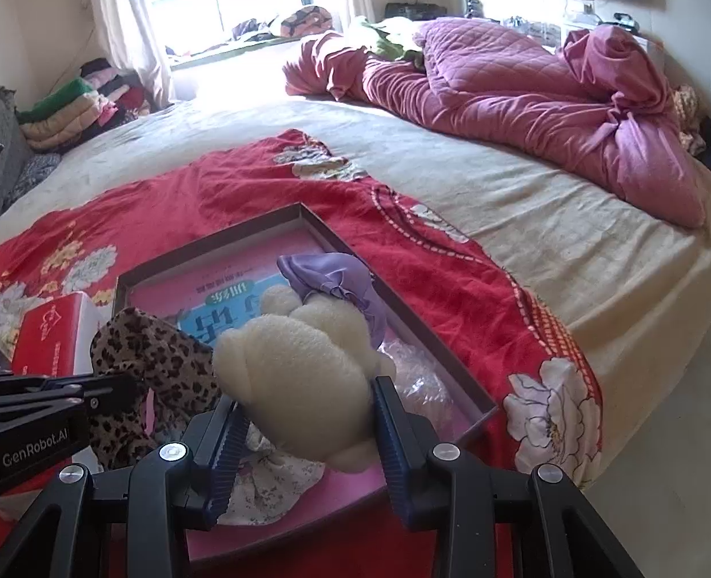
Please identify which of pixel (340, 242) and pixel (156, 47) is nearest the camera.
Options: pixel (340, 242) | pixel (156, 47)
Answer:
pixel (340, 242)
Between pixel (179, 455) and pixel (296, 472), how much farther out is the latter?
Options: 4.4 inches | 16.2 inches | 8.4 inches
Answer:
4.4 inches
i need the depth for pixel (210, 158)
Options: 38.3 inches | 24.1 inches
Answer:
24.1 inches
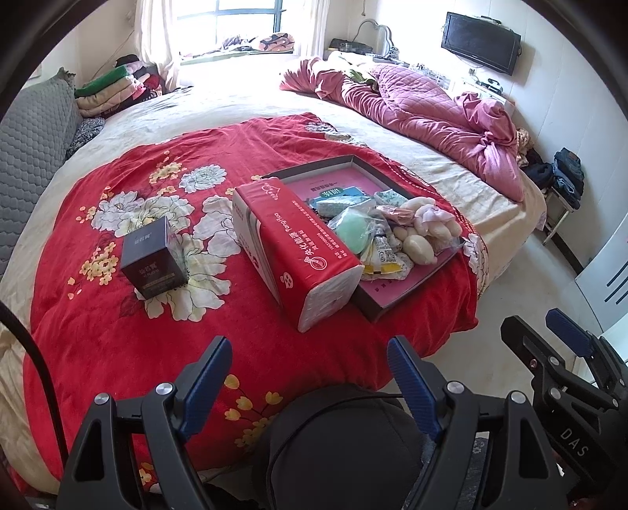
Please identify which of pixel (397, 328) and pixel (402, 344) is nearest the camera.
Options: pixel (397, 328) | pixel (402, 344)
Answer:
pixel (402, 344)
i need the depth for pixel (405, 166)
Options: 21.4 inches | 44.1 inches
Answer:
21.4 inches
